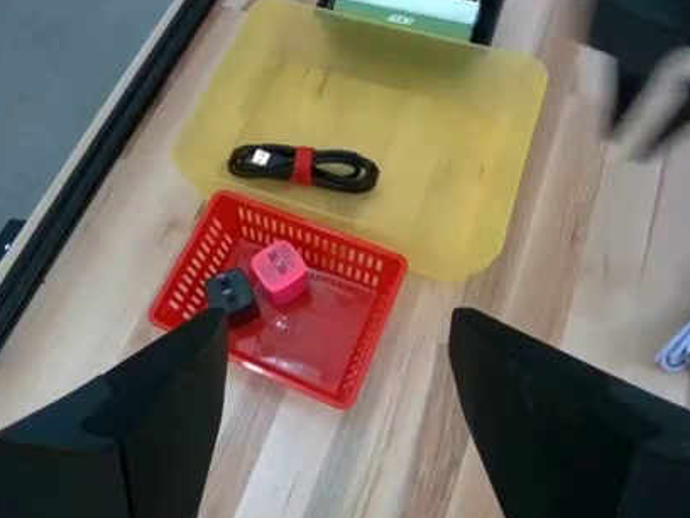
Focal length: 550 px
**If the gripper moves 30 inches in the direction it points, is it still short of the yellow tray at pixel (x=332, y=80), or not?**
No.

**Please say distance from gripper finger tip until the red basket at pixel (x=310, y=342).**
Around 12.3 inches.

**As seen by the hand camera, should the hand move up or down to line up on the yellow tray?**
Up.

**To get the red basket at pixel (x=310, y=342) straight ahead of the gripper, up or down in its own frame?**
Down.

